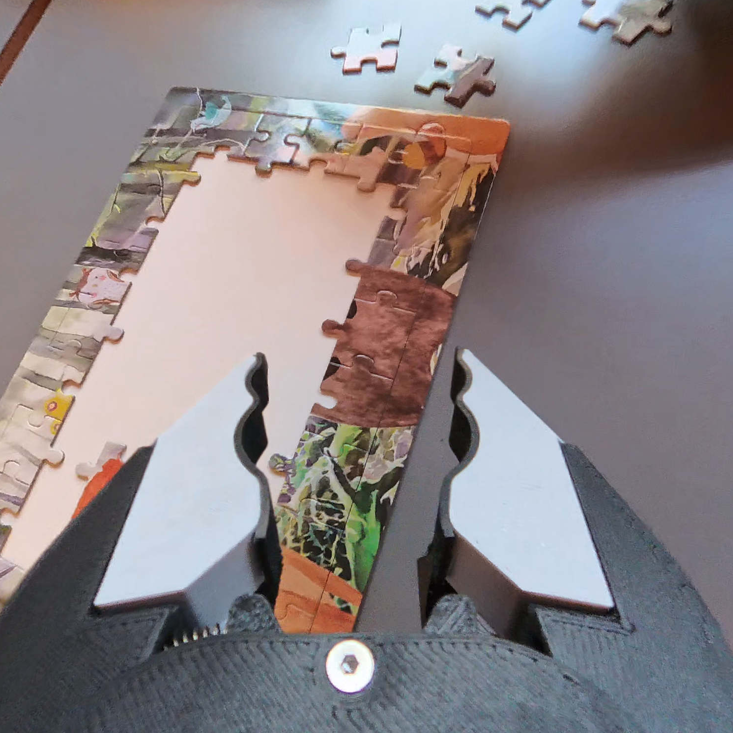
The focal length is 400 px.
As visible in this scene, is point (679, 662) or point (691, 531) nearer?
point (679, 662)

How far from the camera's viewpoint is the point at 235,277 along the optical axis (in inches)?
8.40

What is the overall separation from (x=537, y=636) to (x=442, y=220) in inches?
7.30

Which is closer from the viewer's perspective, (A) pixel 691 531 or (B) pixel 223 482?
(B) pixel 223 482

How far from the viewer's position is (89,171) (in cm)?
25.7

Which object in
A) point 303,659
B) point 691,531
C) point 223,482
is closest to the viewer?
point 303,659

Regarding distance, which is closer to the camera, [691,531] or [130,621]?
[130,621]

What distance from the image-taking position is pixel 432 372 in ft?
0.588

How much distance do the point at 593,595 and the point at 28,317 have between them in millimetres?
291

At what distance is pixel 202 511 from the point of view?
0.074 meters

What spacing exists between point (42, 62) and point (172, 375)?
0.932ft

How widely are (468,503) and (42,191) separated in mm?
322

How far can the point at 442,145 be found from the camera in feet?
0.714

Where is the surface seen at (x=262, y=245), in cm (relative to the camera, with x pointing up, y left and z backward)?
(6.4, 5.6, -21.7)

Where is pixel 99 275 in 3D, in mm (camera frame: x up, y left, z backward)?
(51, 152, -228)

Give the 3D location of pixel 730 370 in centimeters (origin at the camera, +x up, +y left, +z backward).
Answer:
(-0.2, -14.4, -16.0)

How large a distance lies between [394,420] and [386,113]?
17.4cm

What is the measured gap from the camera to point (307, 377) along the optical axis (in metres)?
0.188

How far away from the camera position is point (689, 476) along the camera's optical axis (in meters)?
0.150

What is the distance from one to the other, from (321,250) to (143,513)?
0.536 ft

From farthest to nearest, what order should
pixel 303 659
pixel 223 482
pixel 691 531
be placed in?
pixel 691 531 → pixel 223 482 → pixel 303 659

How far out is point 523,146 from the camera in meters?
0.211

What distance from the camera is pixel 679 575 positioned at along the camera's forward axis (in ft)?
0.205
